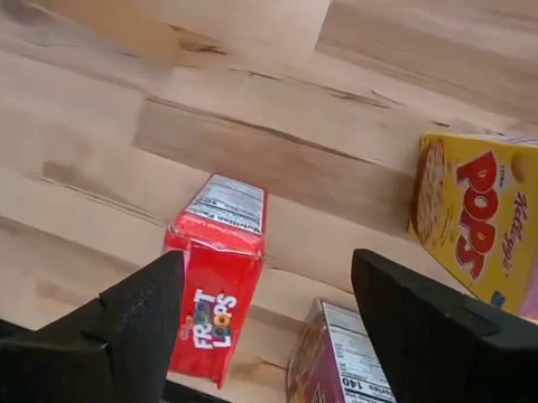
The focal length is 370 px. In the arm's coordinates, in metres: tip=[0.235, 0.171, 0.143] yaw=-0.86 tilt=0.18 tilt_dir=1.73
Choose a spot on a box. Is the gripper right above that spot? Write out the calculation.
Box: at (501, 197)
Going straight down, the gripper lands at: (285, 171)
Error right in the picture: about 0.095 m
Error up in the picture: about 0.008 m (measured parallel to the ground, though from here the point appears below the landing spot)
Picture right, in the arm's axes = (cos(yaw), sin(yaw)) = (cos(-0.86), sin(-0.86)) = (0.652, -0.758)
Picture up, in the arm's axes = (-sin(yaw), cos(yaw)) = (0.758, 0.652)
Move = error right * picture right + error up * picture up = 0.095 * (0.652, -0.758) + 0.008 * (0.758, 0.652) = (0.068, -0.067) m
Target = tip + move = (0.235, 0.171) + (0.068, -0.067) = (0.303, 0.104) m
Distance to move = sqrt(0.068^2 + (-0.067)^2) = 0.095 m
Lined up (within 0.02 m)? 0.095 >= 0.02, so no
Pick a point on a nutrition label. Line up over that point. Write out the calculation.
Nutrition label: at (226, 202)
Going straight down, the gripper lands at: (285, 171)
Error right in the picture: about -0.028 m
Error up in the picture: about -0.004 m
Picture right, in the arm's axes = (cos(yaw), sin(yaw)) = (cos(-0.86), sin(-0.86)) = (0.652, -0.758)
Picture up, in the arm's axes = (-sin(yaw), cos(yaw)) = (0.758, 0.652)
Move = error right * picture right + error up * picture up = -0.028 * (0.652, -0.758) + (-0.004) * (0.758, 0.652) = (-0.021, 0.019) m
Target = tip + move = (0.235, 0.171) + (-0.021, 0.019) = (0.214, 0.190) m
Distance to move = sqrt((-0.021)^2 + 0.019^2) = 0.028 m
Lined up before moving (within 0.02 m)? 0.028 >= 0.02, so no
